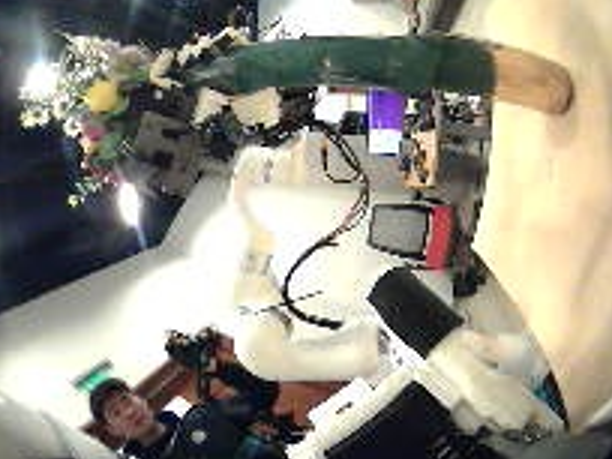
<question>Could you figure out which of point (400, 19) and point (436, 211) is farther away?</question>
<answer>Point (400, 19)</answer>
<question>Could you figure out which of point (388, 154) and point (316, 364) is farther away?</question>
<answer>Point (388, 154)</answer>
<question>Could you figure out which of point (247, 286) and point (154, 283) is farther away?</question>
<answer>Point (154, 283)</answer>
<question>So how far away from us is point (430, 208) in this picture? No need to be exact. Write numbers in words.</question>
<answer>One hundred eighty-one centimetres</answer>
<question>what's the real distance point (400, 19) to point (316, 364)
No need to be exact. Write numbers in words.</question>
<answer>Four hundred eighty centimetres</answer>
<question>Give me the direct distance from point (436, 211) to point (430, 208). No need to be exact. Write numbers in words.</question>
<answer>Twelve centimetres</answer>
